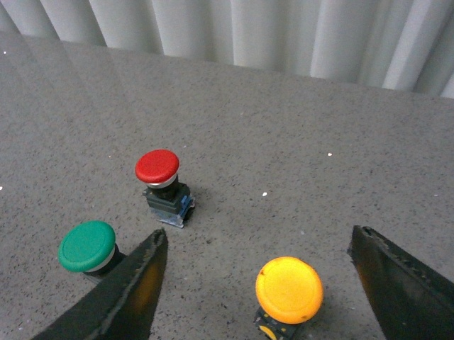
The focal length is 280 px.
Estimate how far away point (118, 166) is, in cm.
35.6
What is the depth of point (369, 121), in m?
0.38
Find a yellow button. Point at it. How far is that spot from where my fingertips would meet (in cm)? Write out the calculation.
Where the fingertips would meet: pixel (249, 236), depth ~ 10.0 cm
Yellow button: pixel (288, 289), depth ~ 16.3 cm
Ahead = object depth - fingertip depth = 16.3 - 10.0 = 6.3 cm
Right of the fingertips ~ 2.8 cm
Down from the fingertips ~ 4.5 cm
Straight-line distance = sqrt(ahead**2 + right**2 + down**2) = sqrt(6.3**2 + 2.8**2 + 4.5**2) = 8.2 cm
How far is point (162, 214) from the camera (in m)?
0.28
